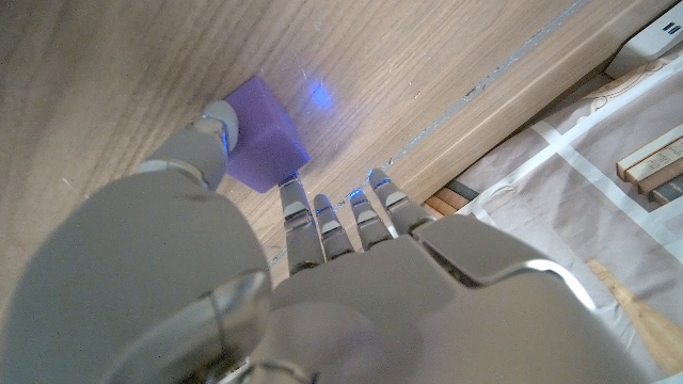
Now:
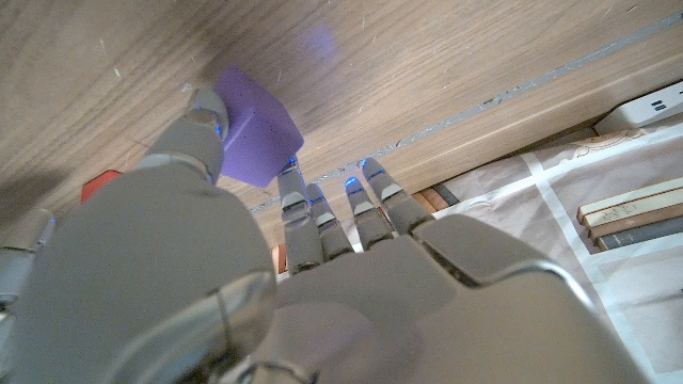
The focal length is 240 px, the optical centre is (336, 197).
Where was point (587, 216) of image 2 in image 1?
[629, 170]
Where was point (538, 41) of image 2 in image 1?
[502, 18]
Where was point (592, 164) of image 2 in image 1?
[616, 113]
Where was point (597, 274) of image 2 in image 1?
[665, 234]
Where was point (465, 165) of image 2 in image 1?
[474, 155]
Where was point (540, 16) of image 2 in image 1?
out of view
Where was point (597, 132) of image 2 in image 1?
[611, 77]
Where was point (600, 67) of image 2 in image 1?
[585, 16]
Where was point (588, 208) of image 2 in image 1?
[628, 161]
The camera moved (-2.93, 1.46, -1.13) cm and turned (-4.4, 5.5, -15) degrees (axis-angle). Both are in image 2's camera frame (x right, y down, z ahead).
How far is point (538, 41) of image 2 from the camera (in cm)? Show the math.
In image 1: (502, 18)
Lens distortion: small, but non-square pixels can throw off triangulation
Depth by eye ~ 21.3 cm
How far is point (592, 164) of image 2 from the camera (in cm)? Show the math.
In image 1: (616, 113)
Lens distortion: small
Corrected for the turn = (616, 113) rotated by (4.4, -5.5, 15) degrees = (584, 169)
Parallax in x = 584 - 592 = -8 px, too small to triangulate
Depth by eye ~ 40.7 cm
